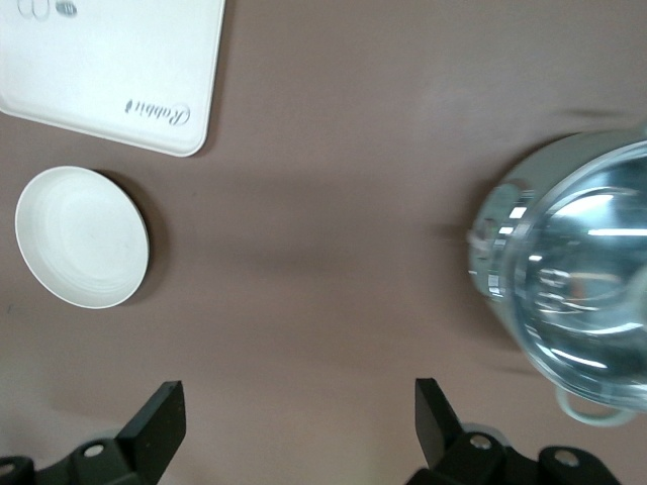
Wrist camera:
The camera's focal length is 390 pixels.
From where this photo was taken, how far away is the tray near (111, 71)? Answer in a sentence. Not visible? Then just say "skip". It's roughly 47.8cm from the lens.
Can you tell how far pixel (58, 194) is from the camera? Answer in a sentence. It's 53.5cm away.
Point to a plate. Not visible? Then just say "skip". (81, 237)
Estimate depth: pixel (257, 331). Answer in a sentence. Its depth is about 54.5cm.
